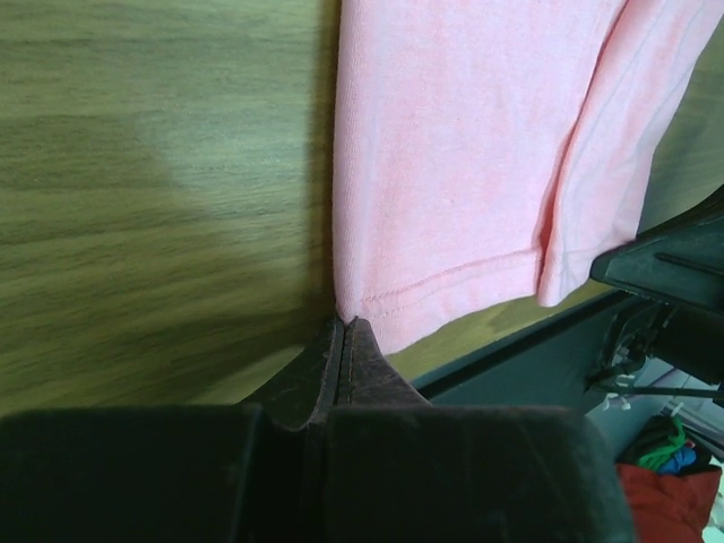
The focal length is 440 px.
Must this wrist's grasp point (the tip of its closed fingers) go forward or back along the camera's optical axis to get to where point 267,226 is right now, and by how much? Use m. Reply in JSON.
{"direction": "back", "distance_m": 0.025}

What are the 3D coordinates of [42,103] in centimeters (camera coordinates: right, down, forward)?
(-6.1, -3.3, 8.3)

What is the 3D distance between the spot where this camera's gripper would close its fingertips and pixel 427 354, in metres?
0.07

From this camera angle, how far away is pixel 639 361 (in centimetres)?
38.3

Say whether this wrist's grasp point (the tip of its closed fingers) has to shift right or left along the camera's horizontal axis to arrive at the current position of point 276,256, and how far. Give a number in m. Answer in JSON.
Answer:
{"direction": "left", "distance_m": 0.020}

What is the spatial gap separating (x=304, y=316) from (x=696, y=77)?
263 millimetres

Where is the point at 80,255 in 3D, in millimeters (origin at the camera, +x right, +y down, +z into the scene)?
(-64, -5, 98)

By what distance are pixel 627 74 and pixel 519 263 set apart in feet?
0.32

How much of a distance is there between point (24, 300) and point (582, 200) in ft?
0.76

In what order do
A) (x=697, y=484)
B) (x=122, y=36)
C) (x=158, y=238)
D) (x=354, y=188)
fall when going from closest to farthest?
(x=122, y=36) → (x=158, y=238) → (x=354, y=188) → (x=697, y=484)

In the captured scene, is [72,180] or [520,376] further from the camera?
[520,376]

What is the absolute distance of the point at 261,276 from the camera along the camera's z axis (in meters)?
0.13

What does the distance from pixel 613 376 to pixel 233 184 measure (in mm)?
362

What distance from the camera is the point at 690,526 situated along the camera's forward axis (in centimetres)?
59.4

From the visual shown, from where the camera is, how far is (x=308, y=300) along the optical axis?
0.15 meters

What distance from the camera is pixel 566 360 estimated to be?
318 millimetres

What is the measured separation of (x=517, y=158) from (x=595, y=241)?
4.00 inches

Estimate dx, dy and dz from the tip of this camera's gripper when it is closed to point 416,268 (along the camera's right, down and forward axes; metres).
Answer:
(0.025, -0.020, 0.018)

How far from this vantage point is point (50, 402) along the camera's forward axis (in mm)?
109

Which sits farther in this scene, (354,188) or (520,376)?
(520,376)

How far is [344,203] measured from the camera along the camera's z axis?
13.2cm

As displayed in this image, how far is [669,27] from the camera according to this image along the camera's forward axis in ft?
0.67

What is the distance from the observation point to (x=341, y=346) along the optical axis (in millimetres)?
115

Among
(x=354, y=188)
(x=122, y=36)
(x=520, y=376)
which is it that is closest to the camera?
(x=122, y=36)

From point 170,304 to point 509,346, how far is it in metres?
0.20

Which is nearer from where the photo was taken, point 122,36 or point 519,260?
point 122,36

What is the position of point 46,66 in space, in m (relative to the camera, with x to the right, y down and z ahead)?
(-0.059, -0.039, 0.081)
